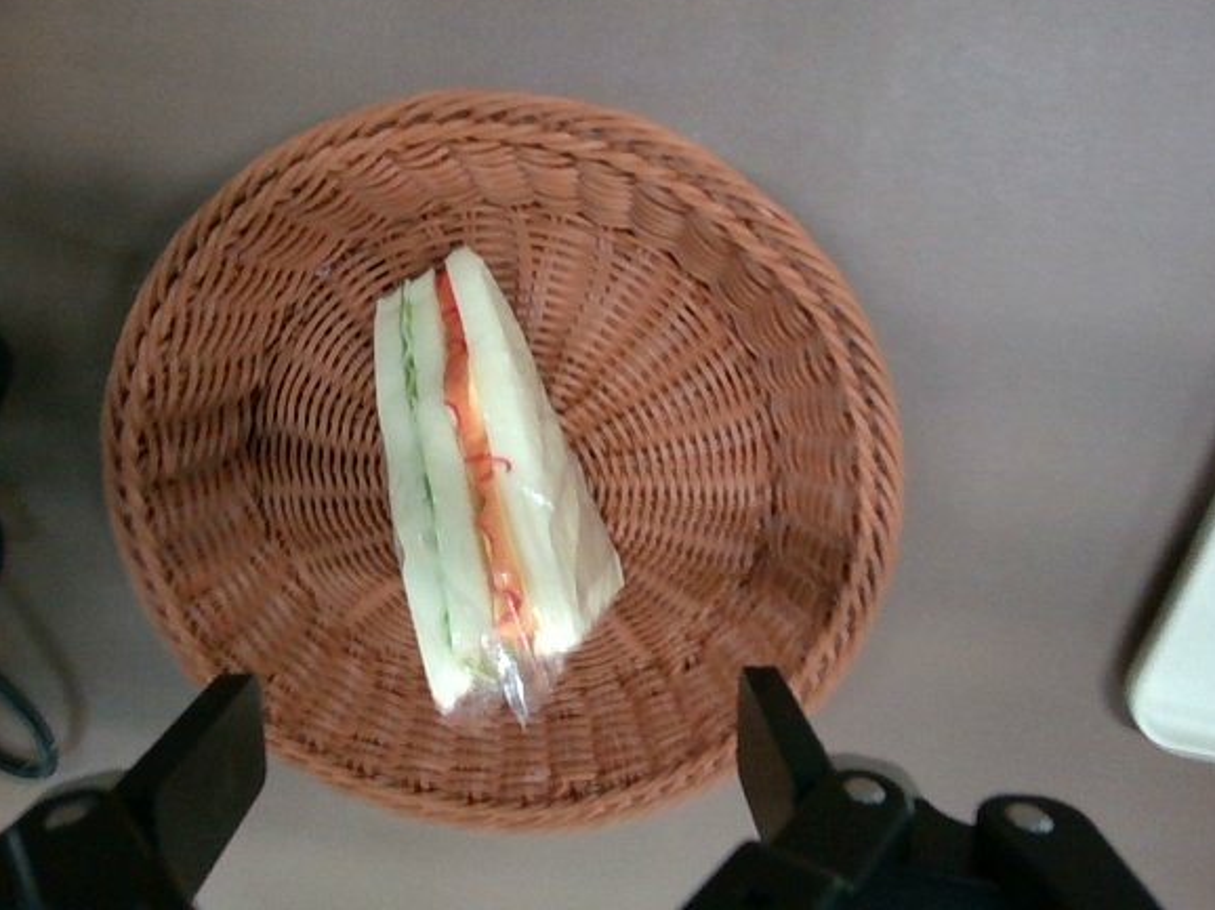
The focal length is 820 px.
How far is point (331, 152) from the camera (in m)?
0.257
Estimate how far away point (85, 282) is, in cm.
33.1
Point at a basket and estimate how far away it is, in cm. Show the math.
Position in the image: (770, 322)
Opposite edges: (106, 410), (901, 509)
Size in pixels = sqrt((901 - 106)^2 + (509 - 410)^2) = 801 px
Actual size: about 28.8 cm
Depth = focal length * actual size / size in pixels = 820 * 28.8 / 801 = 29.5 cm
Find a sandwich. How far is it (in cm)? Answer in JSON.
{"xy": [478, 490], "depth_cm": 25.1}
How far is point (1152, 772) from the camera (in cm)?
39.9
